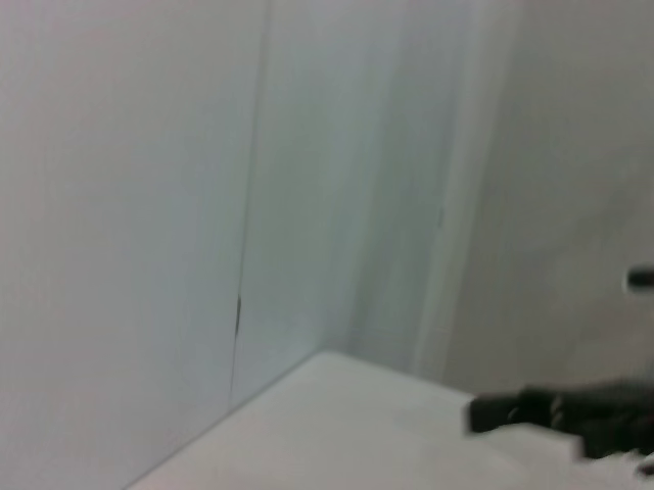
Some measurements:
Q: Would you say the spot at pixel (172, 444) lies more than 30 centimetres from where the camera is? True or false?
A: true
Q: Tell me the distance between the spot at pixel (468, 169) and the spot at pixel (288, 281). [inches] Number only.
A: 24.8
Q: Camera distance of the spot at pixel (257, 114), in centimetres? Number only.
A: 56.3
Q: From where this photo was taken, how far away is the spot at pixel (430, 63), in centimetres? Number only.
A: 88.4
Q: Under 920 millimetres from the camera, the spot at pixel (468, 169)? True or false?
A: false
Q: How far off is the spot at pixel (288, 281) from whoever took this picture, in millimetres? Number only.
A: 717
